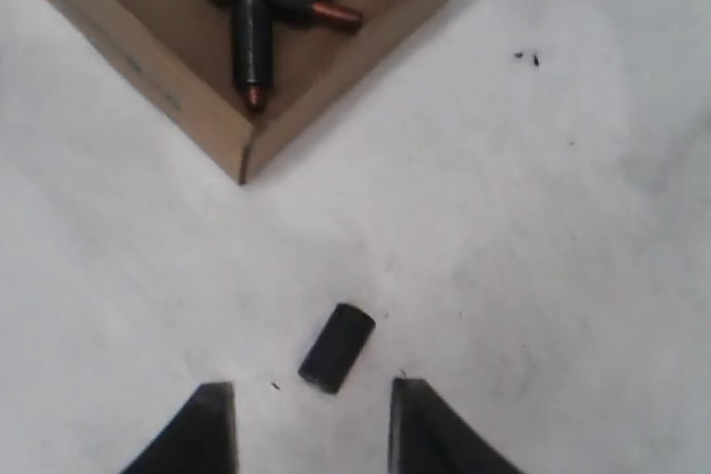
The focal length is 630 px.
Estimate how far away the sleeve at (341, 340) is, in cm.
23.9
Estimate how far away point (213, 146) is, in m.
0.233
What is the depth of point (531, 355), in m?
0.248
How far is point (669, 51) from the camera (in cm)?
29.4
